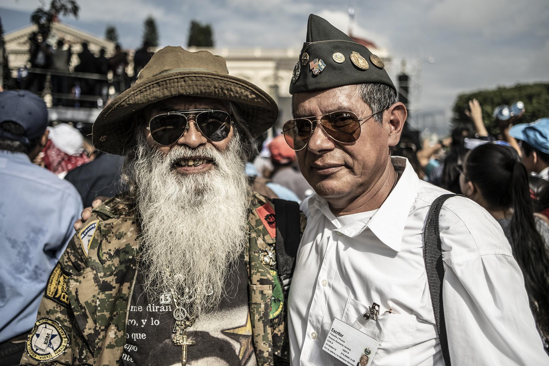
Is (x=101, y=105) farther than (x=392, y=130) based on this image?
Yes

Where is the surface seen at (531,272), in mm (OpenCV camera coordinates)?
(1442, 502, 1983)

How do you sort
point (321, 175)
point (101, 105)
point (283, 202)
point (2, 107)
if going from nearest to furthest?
point (321, 175) < point (283, 202) < point (2, 107) < point (101, 105)

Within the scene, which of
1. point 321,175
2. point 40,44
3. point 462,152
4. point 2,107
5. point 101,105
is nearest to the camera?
point 321,175

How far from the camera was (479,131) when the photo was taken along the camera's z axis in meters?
4.43

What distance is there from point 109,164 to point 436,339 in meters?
2.90

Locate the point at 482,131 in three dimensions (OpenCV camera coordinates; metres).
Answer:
(2.61, -0.64, 4.44)

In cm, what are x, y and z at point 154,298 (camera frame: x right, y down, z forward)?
(-59, 57, 174)

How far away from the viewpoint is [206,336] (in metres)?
1.69

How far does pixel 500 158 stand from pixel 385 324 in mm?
1628

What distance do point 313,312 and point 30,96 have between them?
255 centimetres

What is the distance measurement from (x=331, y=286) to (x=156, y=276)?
34.7 inches

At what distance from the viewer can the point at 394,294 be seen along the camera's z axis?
135cm

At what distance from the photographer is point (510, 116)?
4.49 m

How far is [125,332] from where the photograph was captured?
5.50 feet

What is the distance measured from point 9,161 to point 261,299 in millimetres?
1909

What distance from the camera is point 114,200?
2.02m

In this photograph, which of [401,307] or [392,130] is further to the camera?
[392,130]

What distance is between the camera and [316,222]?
6.04 feet

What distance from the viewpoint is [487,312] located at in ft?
3.90

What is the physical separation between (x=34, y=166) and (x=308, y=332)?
2.10 metres

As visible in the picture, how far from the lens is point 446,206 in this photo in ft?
4.58

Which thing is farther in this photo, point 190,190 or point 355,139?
point 190,190
